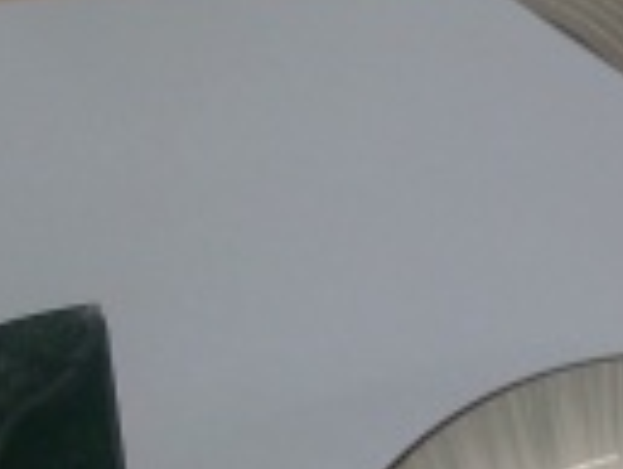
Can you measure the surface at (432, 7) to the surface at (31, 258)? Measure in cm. Around 22.8cm
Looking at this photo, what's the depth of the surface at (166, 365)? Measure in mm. Around 282mm
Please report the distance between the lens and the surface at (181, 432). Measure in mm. Around 263mm
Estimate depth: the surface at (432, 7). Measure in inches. Around 18.4in
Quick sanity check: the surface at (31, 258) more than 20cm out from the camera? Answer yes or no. Yes
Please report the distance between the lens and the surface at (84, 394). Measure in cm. Around 8.3cm
